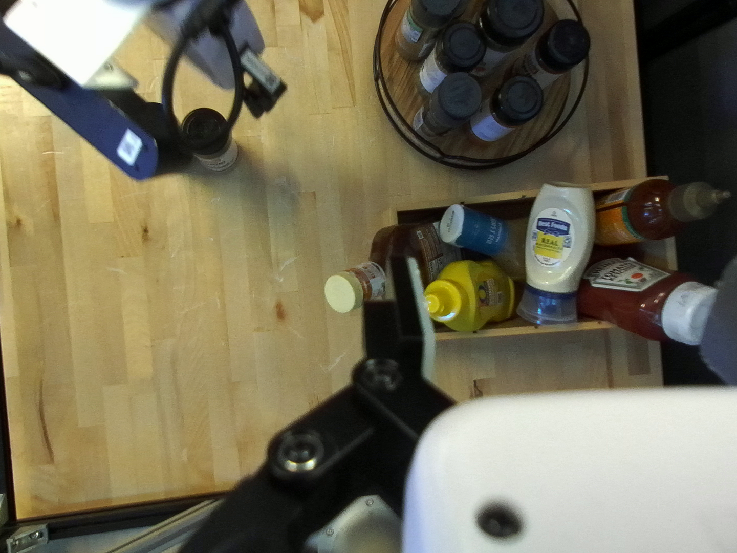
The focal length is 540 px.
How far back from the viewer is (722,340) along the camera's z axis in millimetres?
156

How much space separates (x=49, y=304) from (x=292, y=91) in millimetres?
361

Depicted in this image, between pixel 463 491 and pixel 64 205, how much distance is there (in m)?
0.622

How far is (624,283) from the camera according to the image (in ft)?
1.693

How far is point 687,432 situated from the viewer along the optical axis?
8.4 cm

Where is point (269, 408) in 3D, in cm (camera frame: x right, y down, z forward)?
(-11.4, 15.2, 61.6)

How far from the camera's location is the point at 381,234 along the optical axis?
0.531 m

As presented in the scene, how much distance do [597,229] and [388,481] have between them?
49.4 cm

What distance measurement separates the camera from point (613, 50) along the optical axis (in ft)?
2.193

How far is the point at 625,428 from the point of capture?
0.086 metres

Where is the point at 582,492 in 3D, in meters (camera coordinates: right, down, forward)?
(0.029, 0.029, 0.075)

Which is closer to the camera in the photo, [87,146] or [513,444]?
[513,444]

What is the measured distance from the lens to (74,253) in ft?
1.911

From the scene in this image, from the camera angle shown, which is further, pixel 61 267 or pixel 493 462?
pixel 61 267

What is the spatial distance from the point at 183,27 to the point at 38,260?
0.385 m

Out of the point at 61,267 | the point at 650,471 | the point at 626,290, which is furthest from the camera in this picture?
the point at 61,267

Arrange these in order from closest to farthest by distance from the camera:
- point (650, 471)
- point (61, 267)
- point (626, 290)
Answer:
1. point (650, 471)
2. point (626, 290)
3. point (61, 267)

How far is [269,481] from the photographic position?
100 millimetres

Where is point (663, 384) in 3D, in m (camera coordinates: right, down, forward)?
(0.366, 0.135, 0.685)

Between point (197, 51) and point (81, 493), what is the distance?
504 millimetres

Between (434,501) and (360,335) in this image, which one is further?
(360,335)

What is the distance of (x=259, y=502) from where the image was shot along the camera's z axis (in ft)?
0.313

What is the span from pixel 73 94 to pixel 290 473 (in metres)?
0.308
